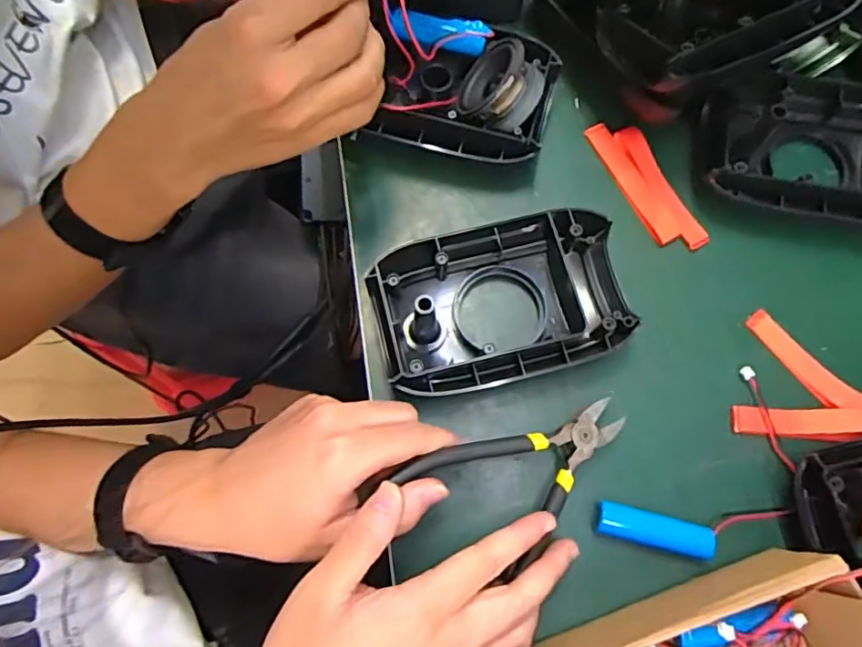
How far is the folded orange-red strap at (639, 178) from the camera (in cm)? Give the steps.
Endpoints: (613, 132), (692, 250)
True size ≈ 10.0 cm
Size in pixels = sqrt((692 - 613)^2 + (250 - 132)^2) = 142 px
Focal length ≈ 580 px
Depth = focal length * true size / size in pixels = 580 * 10.0 / 142 = 40.8 cm
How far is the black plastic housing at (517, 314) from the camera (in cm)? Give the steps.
Endpoints: (380, 334), (616, 277)
True size ≈ 15.3 cm
Size in pixels = sqrt((616 - 380)^2 + (334 - 277)^2) = 243 px
Depth = focal length * true size / size in pixels = 580 * 15.3 / 243 = 36.5 cm
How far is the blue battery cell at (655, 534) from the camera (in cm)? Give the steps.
Endpoints: (597, 516), (716, 546)
True size ≈ 7.2 cm
Size in pixels = sqrt((716 - 597)^2 + (546 - 516)^2) = 123 px
Depth = focal length * true size / size in pixels = 580 * 7.2 / 123 = 34.0 cm
